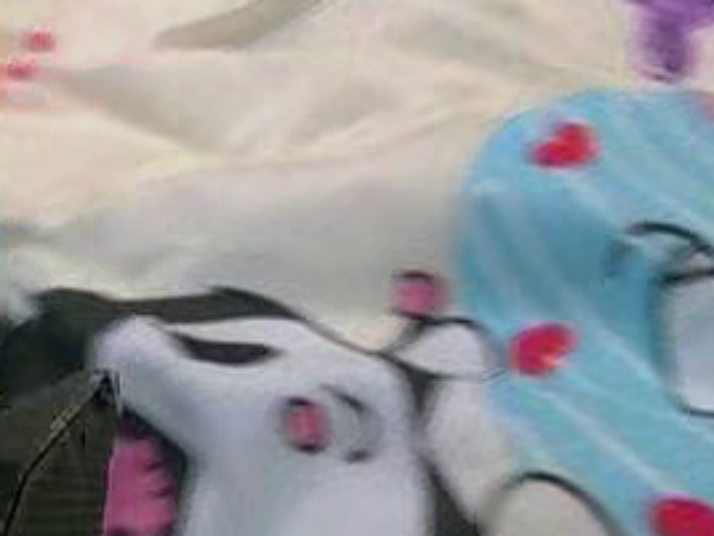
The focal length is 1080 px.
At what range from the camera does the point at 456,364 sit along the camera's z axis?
0.207 metres

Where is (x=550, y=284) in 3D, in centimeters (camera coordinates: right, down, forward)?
(3.7, 0.3, 21.2)

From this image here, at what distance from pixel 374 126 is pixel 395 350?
0.094 meters

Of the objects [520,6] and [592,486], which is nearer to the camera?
[592,486]

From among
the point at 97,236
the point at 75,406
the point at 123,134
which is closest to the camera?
the point at 75,406

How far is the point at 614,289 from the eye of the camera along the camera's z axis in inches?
8.15

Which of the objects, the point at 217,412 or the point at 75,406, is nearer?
the point at 75,406

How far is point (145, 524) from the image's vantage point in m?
0.214

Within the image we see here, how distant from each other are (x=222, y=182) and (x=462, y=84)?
78 millimetres

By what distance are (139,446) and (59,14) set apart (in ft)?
0.602

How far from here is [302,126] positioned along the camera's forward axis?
0.977 ft

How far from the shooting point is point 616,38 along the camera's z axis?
11.66 inches

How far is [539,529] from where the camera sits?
180mm

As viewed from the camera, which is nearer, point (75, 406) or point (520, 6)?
point (75, 406)

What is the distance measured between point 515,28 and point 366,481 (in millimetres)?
158

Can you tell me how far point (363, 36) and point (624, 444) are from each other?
0.164 m

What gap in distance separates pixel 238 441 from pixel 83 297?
0.057 m

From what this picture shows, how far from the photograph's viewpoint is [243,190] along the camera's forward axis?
0.820ft

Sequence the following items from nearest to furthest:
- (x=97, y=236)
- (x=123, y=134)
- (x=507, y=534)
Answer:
(x=507, y=534)
(x=97, y=236)
(x=123, y=134)

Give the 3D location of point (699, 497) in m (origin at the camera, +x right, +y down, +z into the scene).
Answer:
(0.056, 0.038, 0.179)

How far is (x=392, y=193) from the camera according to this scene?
232 millimetres

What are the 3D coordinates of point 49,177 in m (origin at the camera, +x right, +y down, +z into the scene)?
(-0.086, -0.025, 0.306)

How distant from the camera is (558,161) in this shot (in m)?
0.218
